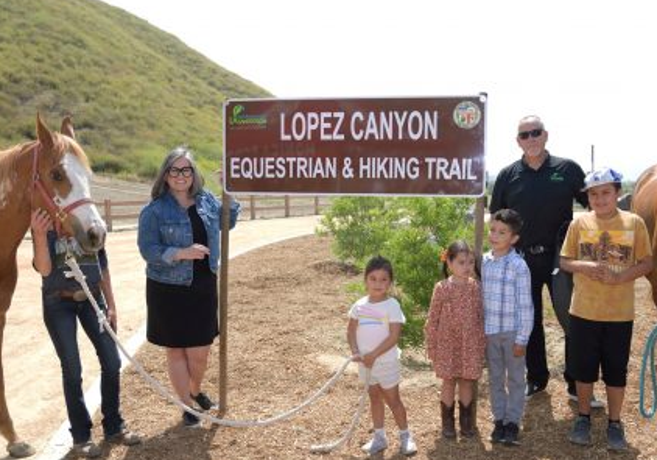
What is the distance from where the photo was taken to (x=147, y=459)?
459 cm

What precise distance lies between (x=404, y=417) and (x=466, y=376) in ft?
1.75

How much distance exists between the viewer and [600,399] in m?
5.47

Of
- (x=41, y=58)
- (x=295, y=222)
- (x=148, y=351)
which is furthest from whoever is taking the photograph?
(x=41, y=58)

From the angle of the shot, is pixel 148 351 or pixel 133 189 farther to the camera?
pixel 133 189

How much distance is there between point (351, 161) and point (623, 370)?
97.6 inches

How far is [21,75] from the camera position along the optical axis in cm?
4886

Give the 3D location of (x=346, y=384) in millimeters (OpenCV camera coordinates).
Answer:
(175, 1505, 6244)

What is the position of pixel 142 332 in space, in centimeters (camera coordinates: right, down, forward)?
(-233, 129, 805)

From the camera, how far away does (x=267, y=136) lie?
523cm

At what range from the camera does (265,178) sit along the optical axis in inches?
207

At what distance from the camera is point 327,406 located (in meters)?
5.63

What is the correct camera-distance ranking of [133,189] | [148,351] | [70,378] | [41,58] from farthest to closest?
[41,58] → [133,189] → [148,351] → [70,378]

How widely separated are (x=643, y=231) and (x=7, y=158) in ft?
14.5

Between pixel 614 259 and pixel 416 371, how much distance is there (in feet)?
9.31

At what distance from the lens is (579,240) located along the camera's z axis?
4555 mm

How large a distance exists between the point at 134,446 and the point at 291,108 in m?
2.85

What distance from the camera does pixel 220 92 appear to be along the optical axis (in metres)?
77.2

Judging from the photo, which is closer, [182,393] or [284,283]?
[182,393]

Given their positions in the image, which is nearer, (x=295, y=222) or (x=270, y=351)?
(x=270, y=351)

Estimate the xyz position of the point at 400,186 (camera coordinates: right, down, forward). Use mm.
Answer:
(550, -328, 4925)

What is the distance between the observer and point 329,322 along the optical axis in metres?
8.76

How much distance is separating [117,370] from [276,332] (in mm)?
3423
